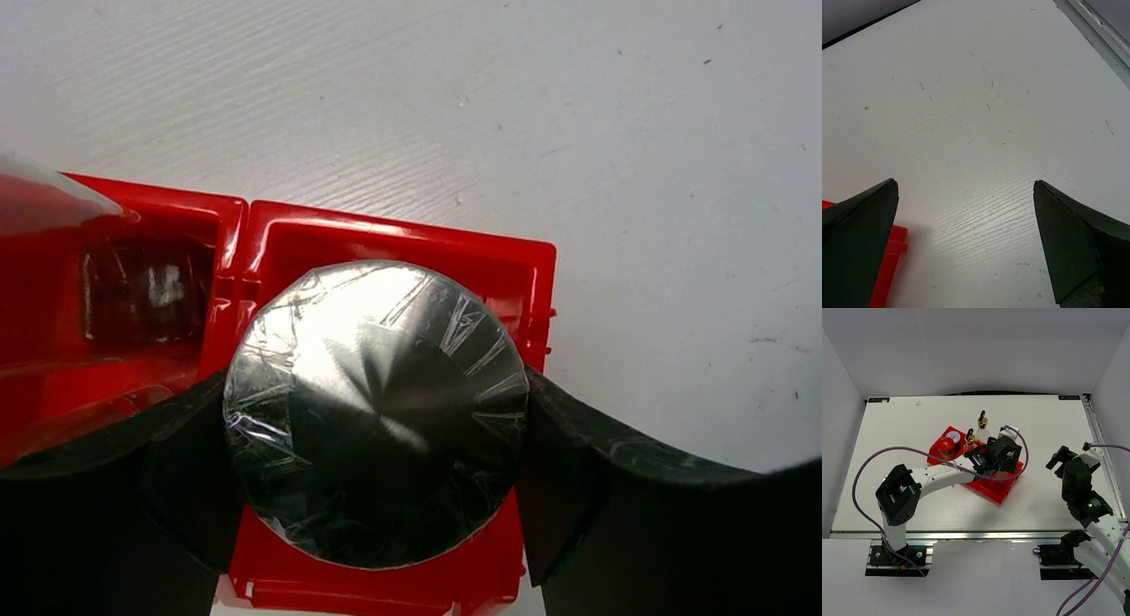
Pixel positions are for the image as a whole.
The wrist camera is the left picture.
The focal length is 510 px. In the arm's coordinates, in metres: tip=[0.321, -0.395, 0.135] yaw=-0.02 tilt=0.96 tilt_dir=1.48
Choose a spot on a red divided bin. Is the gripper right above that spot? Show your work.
Red divided bin: pixel (513, 264)
Spot straight below the gripper: (382, 369)
Error right in the image ≈ 0.052 m
Error up in the image ≈ 0.039 m
Image right, in the arm's axes = (cos(yaw), sin(yaw)) = (cos(-0.02), sin(-0.02)) = (1.000, -0.020)
Image up, in the arm's axes = (-sin(yaw), cos(yaw)) = (0.020, 1.000)
Move = error right × image right + error up × image up = 0.052 × (1.000, -0.020) + 0.039 × (0.020, 1.000) = (0.053, 0.038) m
New position = tip + move = (0.321, -0.395) + (0.053, 0.038) = (0.374, -0.357) m
Distance to move = √(0.053² + 0.038²) = 0.065 m
Lined up (within 0.02 m)? 0.065 ≥ 0.02, so no
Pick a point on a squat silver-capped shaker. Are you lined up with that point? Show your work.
Squat silver-capped shaker: pixel (377, 410)
Spot straight below the gripper: (382, 369)
Error right in the image ≈ -0.004 m
Error up in the image ≈ -0.007 m
Image right, in the arm's axes = (cos(yaw), sin(yaw)) = (cos(-0.02), sin(-0.02)) = (1.000, -0.020)
Image up, in the arm's axes = (-sin(yaw), cos(yaw)) = (0.020, 1.000)
Move = error right × image right + error up × image up = -0.004 × (1.000, -0.020) + (-0.007) × (0.020, 1.000) = (-0.004, -0.007) m
New position = tip + move = (0.321, -0.395) + (-0.004, -0.007) = (0.317, -0.402) m
Distance to move = √((-0.004)² + (-0.007)²) = 0.008 m
Lined up (within 0.02 m)? 0.008 < 0.02, so yes
